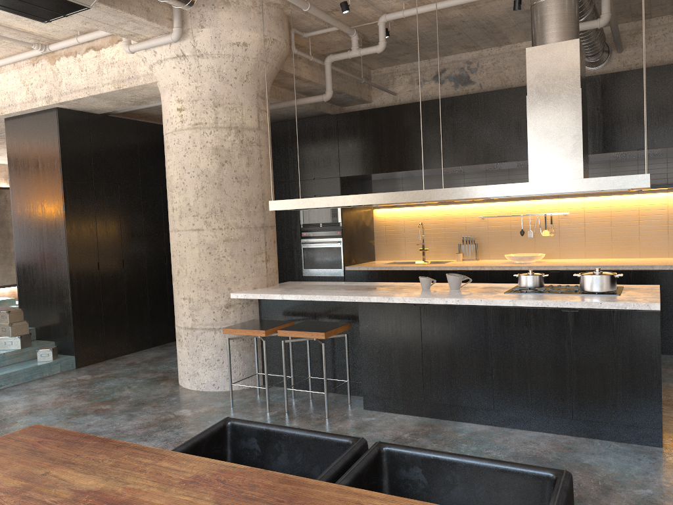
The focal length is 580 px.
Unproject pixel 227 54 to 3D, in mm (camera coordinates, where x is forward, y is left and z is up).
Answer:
(5360, 1006, 1822)

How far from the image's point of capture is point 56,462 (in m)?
2.08

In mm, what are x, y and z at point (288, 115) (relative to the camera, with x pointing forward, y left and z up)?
(8559, 700, 2012)

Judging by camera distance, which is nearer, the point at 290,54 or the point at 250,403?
the point at 250,403

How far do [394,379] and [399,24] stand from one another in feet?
13.7

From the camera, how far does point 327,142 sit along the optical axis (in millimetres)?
7952

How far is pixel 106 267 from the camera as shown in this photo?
23.6ft

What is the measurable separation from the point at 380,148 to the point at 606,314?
427cm

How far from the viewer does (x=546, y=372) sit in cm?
410

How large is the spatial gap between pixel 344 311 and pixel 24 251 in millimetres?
4333

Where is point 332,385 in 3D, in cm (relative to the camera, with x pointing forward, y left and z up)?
(535, 3, -122)

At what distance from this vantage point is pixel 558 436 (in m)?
4.06

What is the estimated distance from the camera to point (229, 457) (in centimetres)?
250

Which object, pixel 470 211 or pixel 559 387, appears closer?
pixel 559 387

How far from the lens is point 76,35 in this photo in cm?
616

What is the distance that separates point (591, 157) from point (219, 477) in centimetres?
615

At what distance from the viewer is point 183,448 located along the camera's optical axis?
7.52ft

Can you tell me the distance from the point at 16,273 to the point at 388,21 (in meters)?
5.37

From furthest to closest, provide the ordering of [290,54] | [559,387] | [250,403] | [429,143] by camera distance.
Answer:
[429,143], [290,54], [250,403], [559,387]

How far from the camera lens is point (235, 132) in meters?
5.53

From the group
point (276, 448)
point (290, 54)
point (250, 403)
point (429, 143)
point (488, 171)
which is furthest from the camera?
point (488, 171)

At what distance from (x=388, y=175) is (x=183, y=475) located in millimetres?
6548
